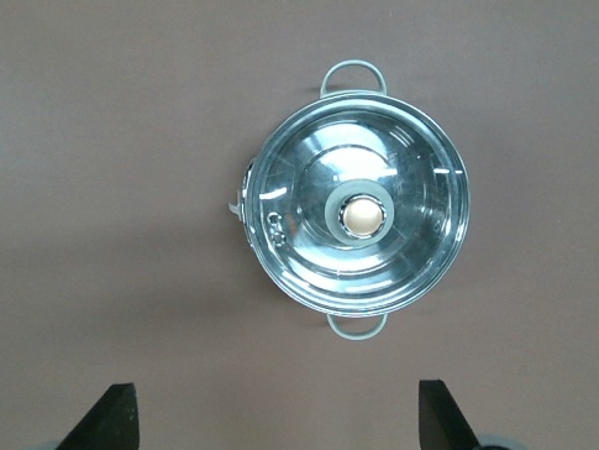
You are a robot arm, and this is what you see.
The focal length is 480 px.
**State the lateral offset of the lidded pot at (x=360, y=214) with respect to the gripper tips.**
6.1 cm right

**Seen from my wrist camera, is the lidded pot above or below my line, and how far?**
2.6 cm up

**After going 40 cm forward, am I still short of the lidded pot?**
no

